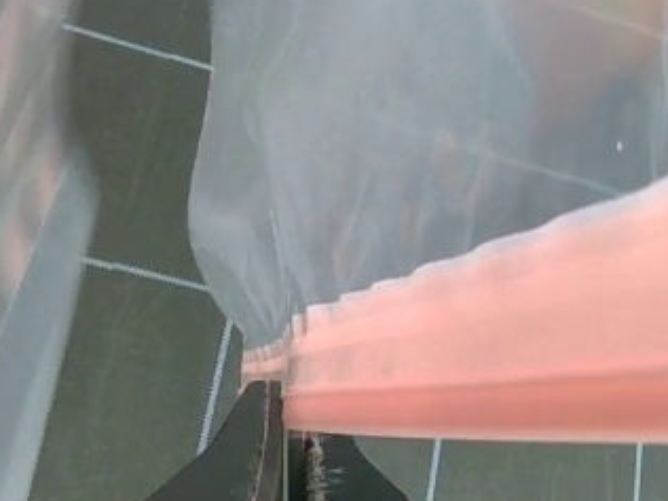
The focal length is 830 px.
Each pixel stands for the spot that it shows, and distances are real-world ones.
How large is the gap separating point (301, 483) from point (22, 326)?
270 millimetres

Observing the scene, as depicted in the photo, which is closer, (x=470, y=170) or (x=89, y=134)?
(x=89, y=134)

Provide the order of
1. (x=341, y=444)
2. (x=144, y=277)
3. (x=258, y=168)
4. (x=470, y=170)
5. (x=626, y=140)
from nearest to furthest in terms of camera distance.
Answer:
(x=341, y=444) < (x=144, y=277) < (x=258, y=168) < (x=470, y=170) < (x=626, y=140)

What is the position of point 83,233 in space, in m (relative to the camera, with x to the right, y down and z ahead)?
(-0.109, -0.007, 0.357)

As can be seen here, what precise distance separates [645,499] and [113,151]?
0.980 ft

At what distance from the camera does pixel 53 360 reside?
336 mm

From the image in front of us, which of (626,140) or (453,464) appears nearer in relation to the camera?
(453,464)

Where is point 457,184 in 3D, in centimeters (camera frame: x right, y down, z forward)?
(6.1, -3.2, 41.4)

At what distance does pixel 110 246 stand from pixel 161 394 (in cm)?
6.9

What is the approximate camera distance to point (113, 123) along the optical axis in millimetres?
377

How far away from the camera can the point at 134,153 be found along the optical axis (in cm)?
37.5

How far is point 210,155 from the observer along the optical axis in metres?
0.384

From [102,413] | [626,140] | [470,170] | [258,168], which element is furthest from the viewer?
[626,140]

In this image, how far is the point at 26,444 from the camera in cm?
32.2

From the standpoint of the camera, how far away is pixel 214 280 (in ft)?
1.203

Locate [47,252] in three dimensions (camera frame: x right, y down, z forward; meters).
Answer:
(-0.122, 0.001, 0.350)

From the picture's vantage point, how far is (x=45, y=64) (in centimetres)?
37.7

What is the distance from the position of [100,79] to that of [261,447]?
308 millimetres

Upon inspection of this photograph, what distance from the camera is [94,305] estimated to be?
1.141ft

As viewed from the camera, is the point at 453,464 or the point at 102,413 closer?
the point at 102,413

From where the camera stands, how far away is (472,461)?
14.71 inches

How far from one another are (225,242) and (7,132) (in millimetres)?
107

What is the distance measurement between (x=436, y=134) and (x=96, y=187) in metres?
0.168
